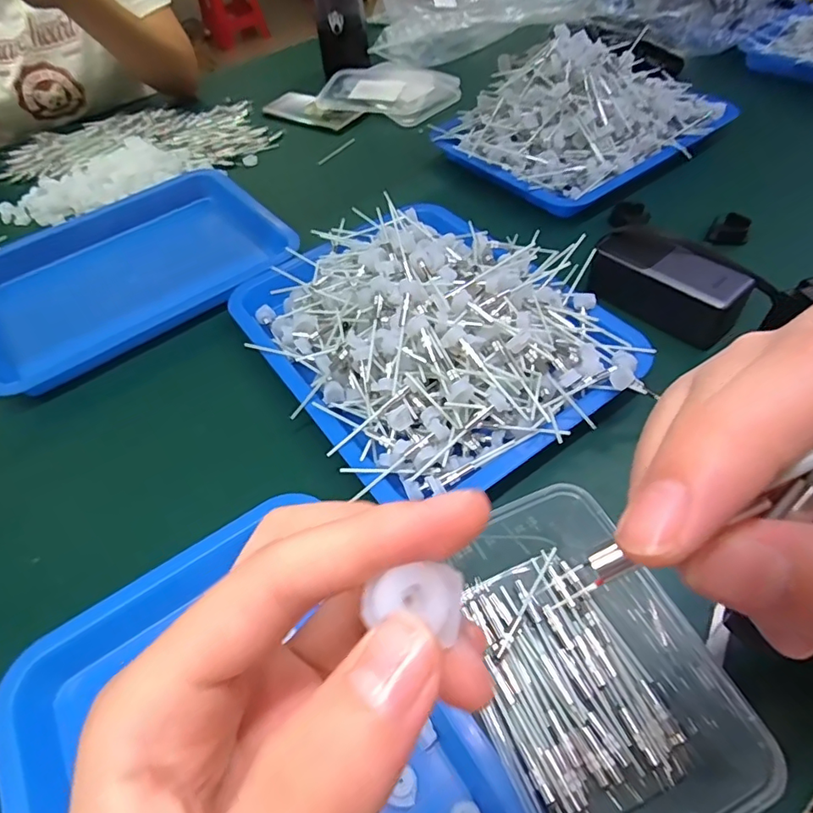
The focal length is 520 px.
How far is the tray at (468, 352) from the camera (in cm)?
46.5
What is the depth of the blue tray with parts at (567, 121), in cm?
64.9
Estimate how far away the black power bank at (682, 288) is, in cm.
48.1
